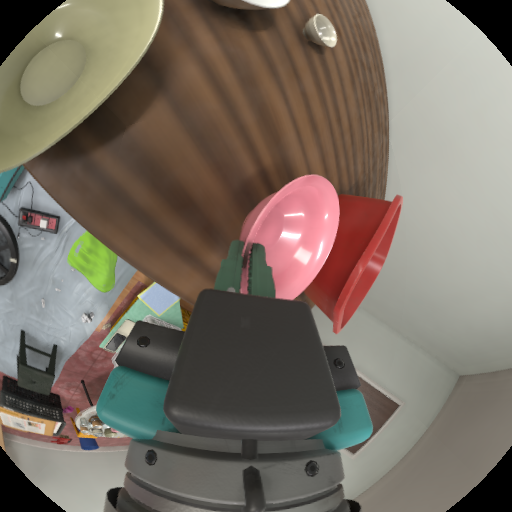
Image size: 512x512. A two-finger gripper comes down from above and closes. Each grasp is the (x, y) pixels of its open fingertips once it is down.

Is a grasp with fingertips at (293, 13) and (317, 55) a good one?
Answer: Yes

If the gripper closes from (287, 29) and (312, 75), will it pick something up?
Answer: No

